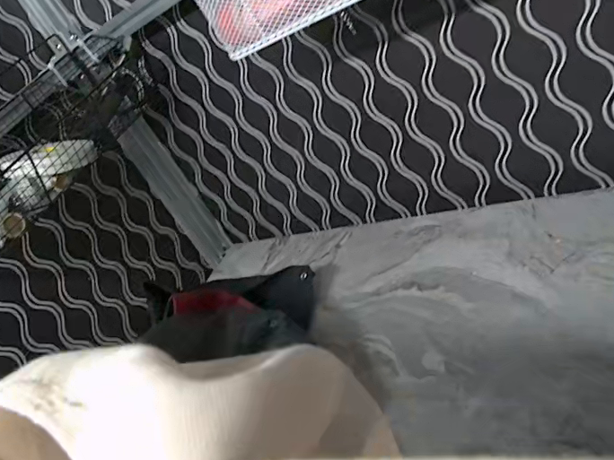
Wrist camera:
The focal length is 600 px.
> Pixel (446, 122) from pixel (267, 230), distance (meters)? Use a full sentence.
Taking depth into account, pixel (446, 122) and pixel (267, 230) are 0.398 m apart.
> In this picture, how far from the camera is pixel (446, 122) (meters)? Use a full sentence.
Pixel (446, 122) lies at roughly 0.739 m from the camera.
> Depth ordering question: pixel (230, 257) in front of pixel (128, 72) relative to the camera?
Nope.
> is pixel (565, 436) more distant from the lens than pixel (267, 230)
Nope.
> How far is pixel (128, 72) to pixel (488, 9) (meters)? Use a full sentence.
Pixel (128, 72) and pixel (488, 9) are 0.499 m apart.
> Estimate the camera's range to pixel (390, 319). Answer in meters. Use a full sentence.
Looking through the camera, pixel (390, 319) is about 0.693 m away.
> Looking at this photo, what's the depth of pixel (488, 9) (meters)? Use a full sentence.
The image puts pixel (488, 9) at a depth of 0.639 m.
